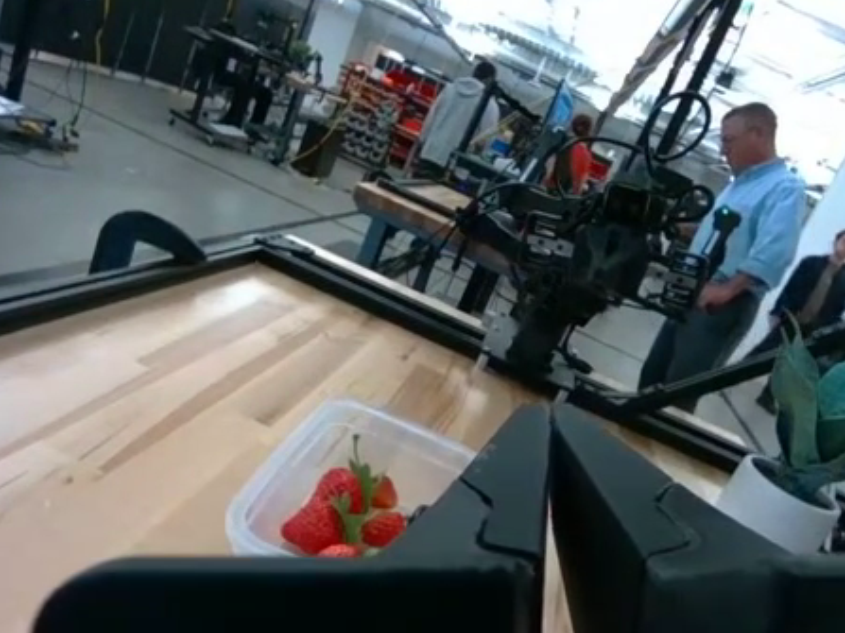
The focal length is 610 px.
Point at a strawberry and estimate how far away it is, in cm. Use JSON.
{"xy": [377, 524], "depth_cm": 35.4}
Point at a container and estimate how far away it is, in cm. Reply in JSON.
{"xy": [407, 452], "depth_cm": 43.7}
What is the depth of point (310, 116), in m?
4.689
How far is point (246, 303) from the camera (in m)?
0.635
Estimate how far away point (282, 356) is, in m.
0.562
